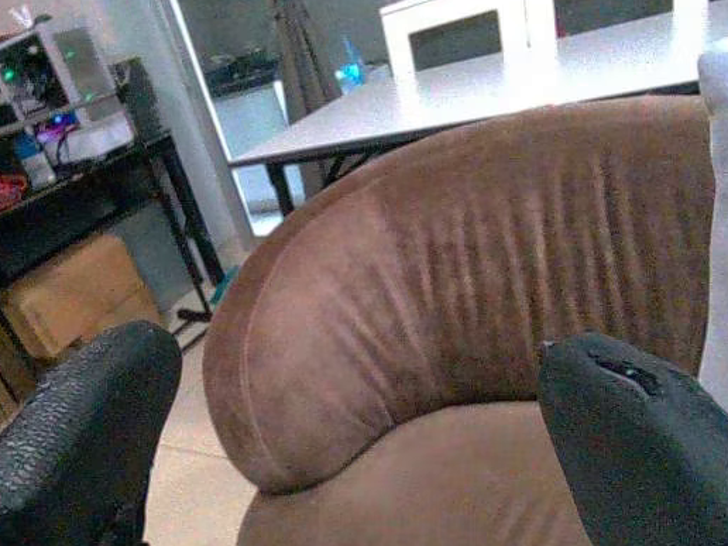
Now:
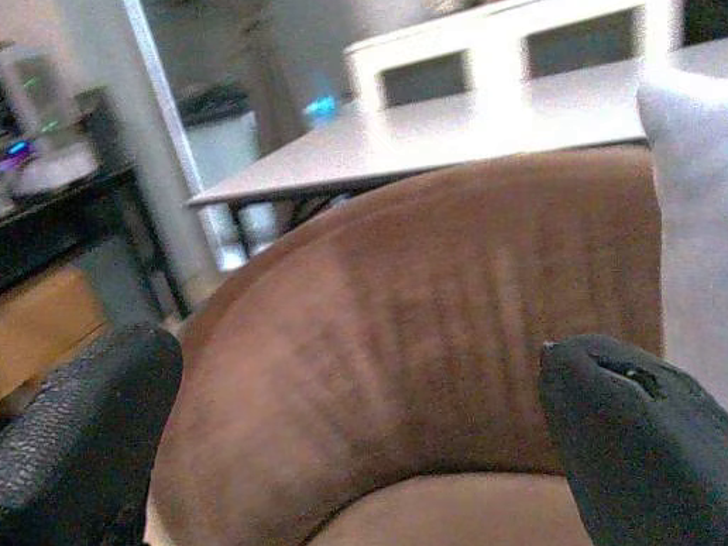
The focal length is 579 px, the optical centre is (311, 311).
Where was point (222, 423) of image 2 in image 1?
[276, 353]
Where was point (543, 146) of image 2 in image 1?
[572, 97]
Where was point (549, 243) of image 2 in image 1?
[576, 186]
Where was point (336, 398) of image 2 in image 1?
[377, 333]
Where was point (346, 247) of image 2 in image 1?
[385, 195]
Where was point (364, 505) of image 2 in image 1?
[403, 432]
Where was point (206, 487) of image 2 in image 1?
[264, 409]
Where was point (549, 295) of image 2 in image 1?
[575, 234]
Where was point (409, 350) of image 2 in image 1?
[445, 289]
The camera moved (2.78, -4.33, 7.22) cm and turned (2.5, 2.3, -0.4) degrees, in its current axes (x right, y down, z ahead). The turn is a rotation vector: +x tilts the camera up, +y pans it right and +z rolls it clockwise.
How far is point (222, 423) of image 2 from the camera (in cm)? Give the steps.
Same point in image 1: (276, 353)
Lens distortion: small
Without the rotation = (276, 353) rotated by (-2.5, -2.3, 0.4) degrees = (252, 378)
Parallax in y = 378 - 423 = -45 px
Pixels from centre = 378 - 311 = 67 px
Depth = (focal length * move down - pixels from centre * move ahead) / parallax = (579 * (-4.33) - 67 * 7.22) / (-45) = (-2507.07 - 483.74) / (-45) = -2990.81 / (-45) = 66.5 cm
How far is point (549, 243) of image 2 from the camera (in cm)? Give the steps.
Same point in image 1: (576, 186)
Lens distortion: small
Without the rotation = (576, 186) rotated by (-2.5, -2.3, 0.4) degrees = (547, 216)
Parallax in y = 216 - 243 = -27 px
Pixels from centre = 216 - 311 = -95 px
Depth = (focal length * move down - pixels from centre * move ahead) / parallax = (579 * (-4.33) - (-95) * 7.22) / (-27) = (-2507.07 - (-685.9)) / (-27) = -1821.17 / (-27) = 67.5 cm
